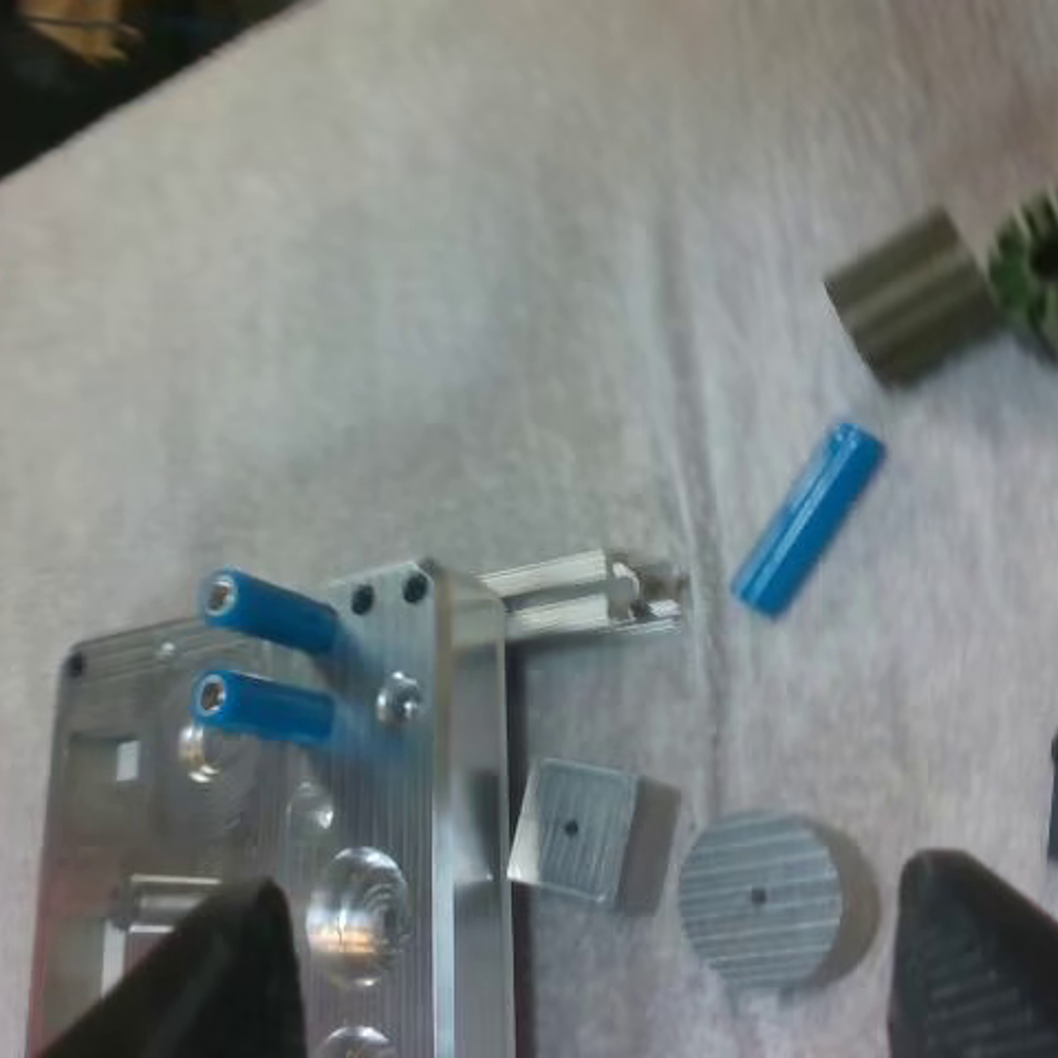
> Quick check: width of the grey disc located at column 776, row 898? Answer in a sentence.
It's about 55 millimeters across.
> What distance separates the grey disc located at column 776, row 898 from the camera? Tell me briefly.
Maybe 373 millimeters.
